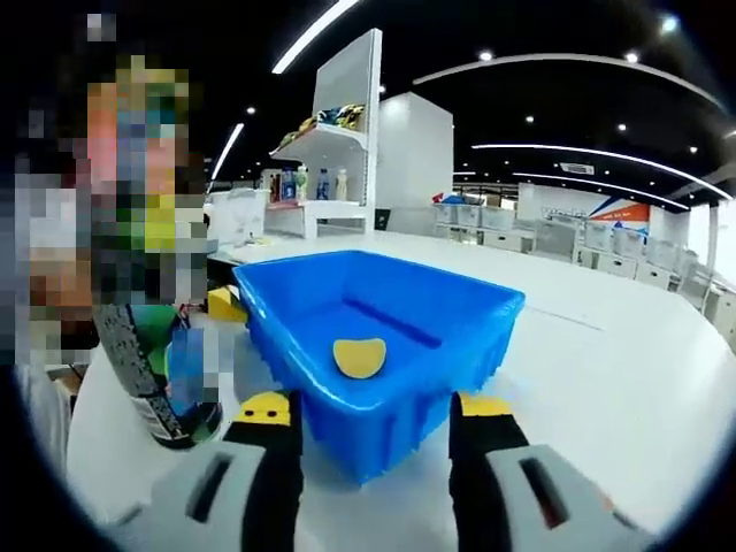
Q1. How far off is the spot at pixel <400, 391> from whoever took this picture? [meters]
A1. Somewhere near 0.073 m.

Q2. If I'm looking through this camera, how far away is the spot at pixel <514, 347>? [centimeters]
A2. Roughly 22.5 cm from the viewpoint.

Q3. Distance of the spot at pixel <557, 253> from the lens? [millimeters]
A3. Somewhere near 1726 mm.

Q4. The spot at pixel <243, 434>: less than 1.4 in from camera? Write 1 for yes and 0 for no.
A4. 0

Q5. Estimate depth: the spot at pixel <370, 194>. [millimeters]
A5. Roughly 1191 mm from the viewpoint.

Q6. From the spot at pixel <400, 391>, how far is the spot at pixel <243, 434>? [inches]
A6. Looks like 2.2 in.

